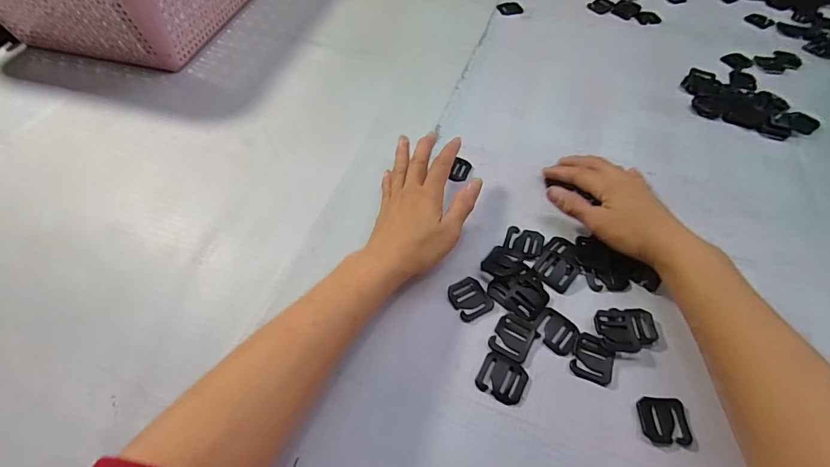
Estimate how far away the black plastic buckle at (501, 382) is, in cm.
31.3
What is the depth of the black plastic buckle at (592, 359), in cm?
32.0
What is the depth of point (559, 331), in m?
0.33
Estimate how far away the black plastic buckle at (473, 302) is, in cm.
35.1
